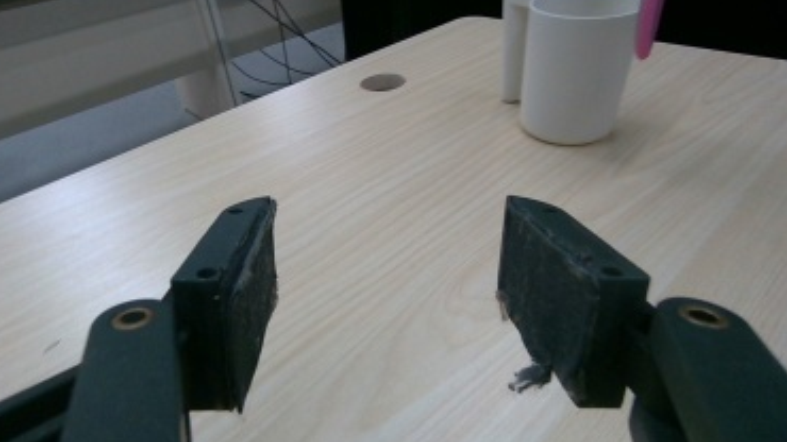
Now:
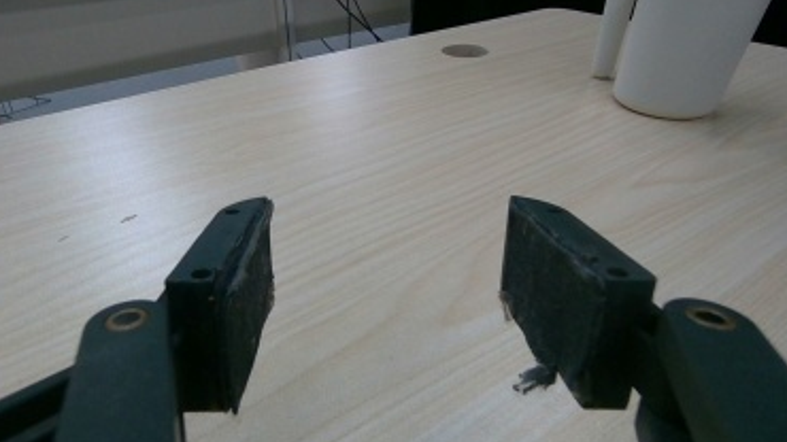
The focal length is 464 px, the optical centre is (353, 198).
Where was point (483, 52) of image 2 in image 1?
[401, 81]
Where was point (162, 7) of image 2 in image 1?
[84, 42]
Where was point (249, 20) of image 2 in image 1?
[179, 42]
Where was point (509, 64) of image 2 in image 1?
[427, 95]
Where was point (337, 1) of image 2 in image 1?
[265, 11]
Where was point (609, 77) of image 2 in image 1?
[517, 102]
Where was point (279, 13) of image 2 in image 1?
[209, 31]
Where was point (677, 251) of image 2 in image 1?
hidden
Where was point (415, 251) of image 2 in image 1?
[341, 340]
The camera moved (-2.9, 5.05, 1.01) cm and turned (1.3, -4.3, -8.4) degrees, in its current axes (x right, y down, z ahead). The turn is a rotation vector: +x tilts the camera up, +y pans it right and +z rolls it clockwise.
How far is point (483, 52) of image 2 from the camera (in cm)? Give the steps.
Same point in image 1: (401, 81)
Lens distortion: small
Corrected for the turn = (401, 81) rotated by (-1.3, 4.3, 8.4) degrees = (452, 102)
Disparity in y = 102 - 52 = 50 px
Pixels from centre = 102 - 198 = -96 px
Depth = (focal length * move down - pixels from centre * move ahead) / disparity = (464 * 5.05 - (-96) * 1.01) / 50 = (2343.2 - (-96.96)) / 50 = 2440.16 / 50 = 48.8 cm
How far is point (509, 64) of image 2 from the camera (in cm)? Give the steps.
Same point in image 1: (427, 95)
Lens distortion: small
Corrected for the turn = (427, 95) rotated by (-1.3, 4.3, 8.4) degrees = (476, 119)
Disparity in y = 119 - 64 = 55 px
Pixels from centre = 119 - 198 = -79 px
Depth = (focal length * move down - pixels from centre * move ahead) / disparity = (464 * 5.05 - (-79) * 1.01) / 55 = (2343.2 - (-79.79)) / 55 = 2422.99 / 55 = 44.1 cm
